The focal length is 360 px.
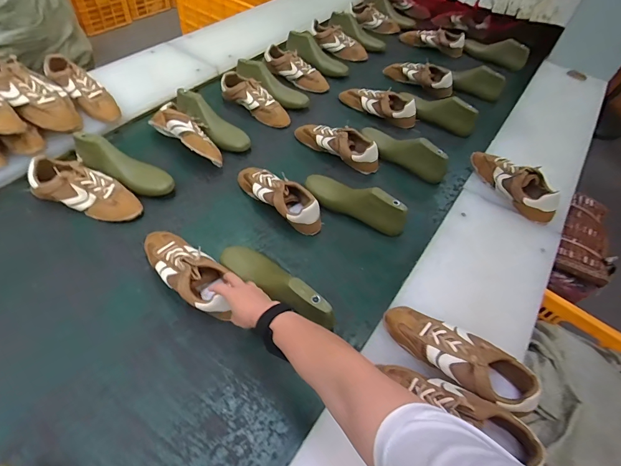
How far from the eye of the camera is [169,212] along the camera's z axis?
0.838 m

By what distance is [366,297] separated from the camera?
765mm

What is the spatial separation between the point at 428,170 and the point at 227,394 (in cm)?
73.6

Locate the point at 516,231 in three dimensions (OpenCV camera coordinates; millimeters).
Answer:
(470, -4, 824)

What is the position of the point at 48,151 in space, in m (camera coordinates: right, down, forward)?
(-0.635, -0.199, 0.876)

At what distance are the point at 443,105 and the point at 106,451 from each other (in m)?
1.148

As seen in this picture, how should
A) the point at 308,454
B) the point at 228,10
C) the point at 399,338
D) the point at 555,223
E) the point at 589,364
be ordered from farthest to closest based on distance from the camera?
the point at 228,10 > the point at 555,223 > the point at 589,364 > the point at 399,338 > the point at 308,454

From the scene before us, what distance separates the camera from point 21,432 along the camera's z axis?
548 millimetres

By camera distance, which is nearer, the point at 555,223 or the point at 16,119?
the point at 16,119

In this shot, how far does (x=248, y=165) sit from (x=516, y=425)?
0.778 m

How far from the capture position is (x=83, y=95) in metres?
0.922

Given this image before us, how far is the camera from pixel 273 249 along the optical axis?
2.614 feet

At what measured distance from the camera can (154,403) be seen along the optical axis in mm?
579

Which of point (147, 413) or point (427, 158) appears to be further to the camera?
point (427, 158)

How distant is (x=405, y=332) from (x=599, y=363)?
0.526m

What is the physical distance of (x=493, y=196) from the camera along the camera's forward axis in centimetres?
91.2

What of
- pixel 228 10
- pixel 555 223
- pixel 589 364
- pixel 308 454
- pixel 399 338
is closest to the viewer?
pixel 308 454

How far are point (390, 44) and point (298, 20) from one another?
1.336ft

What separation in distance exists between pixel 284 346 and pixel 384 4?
164.5 cm

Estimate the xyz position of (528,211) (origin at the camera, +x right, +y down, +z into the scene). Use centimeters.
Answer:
(52.1, -5.1, 86.4)

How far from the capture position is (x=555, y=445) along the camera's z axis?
25.63 inches

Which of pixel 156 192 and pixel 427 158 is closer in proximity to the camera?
pixel 156 192

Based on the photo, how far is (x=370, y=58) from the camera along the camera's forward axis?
56.11 inches
